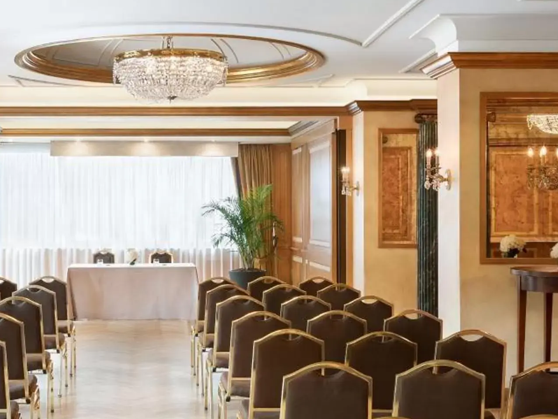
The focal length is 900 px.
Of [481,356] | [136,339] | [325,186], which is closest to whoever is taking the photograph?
[481,356]

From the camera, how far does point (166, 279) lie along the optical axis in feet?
42.7

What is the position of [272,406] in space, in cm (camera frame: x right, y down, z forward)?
(-4, 107, 495)

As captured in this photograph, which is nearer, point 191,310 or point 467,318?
point 467,318

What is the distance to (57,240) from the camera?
16.8 m

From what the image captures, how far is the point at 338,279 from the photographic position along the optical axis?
477 inches

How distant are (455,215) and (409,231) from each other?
3420mm

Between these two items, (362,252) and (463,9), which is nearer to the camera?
(463,9)

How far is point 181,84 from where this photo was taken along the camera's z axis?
26.4 ft

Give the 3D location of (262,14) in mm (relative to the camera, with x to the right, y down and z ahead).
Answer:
(-142, -1538, 7233)

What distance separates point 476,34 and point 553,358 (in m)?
2.73

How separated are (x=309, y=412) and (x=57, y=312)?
4985 mm

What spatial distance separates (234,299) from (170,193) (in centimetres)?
1027

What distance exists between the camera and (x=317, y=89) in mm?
11565

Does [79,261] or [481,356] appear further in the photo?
[79,261]

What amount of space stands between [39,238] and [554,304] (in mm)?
11115

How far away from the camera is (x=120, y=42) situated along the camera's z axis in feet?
29.8

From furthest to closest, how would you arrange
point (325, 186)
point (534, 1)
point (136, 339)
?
point (325, 186), point (136, 339), point (534, 1)

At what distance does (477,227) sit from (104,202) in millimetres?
10218

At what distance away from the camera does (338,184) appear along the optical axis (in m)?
12.2

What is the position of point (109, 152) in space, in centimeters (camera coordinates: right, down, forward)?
(-296, -101, 1565)

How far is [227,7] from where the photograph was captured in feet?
22.9

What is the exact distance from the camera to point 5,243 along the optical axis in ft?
54.7
